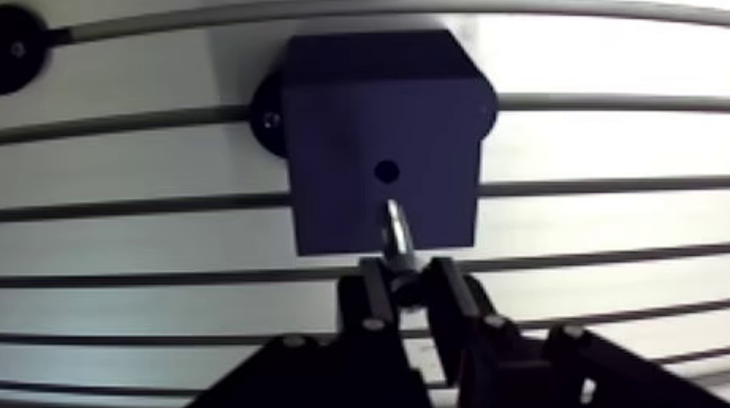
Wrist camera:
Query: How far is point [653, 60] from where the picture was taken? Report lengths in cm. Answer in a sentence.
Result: I'd estimate 28.5 centimetres.
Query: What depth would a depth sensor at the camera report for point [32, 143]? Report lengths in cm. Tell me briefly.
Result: Roughly 28.9 centimetres from the viewpoint.
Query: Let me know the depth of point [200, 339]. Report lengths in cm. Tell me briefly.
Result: About 37.0 centimetres from the camera.
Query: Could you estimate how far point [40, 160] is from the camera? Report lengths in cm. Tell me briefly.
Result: Roughly 29.5 centimetres.
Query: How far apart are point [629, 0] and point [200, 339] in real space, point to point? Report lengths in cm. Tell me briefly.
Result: Close to 31.9 centimetres.
